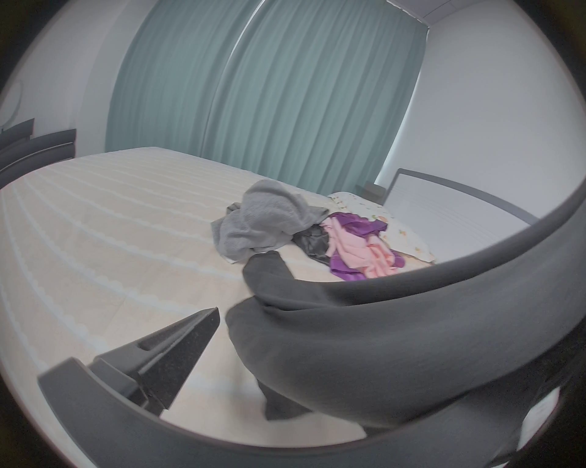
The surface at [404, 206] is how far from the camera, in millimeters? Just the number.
935
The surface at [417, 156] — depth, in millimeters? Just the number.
912
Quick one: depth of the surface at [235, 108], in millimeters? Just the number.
1134
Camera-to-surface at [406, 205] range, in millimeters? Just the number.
917
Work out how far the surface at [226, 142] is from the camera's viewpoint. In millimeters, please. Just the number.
1275
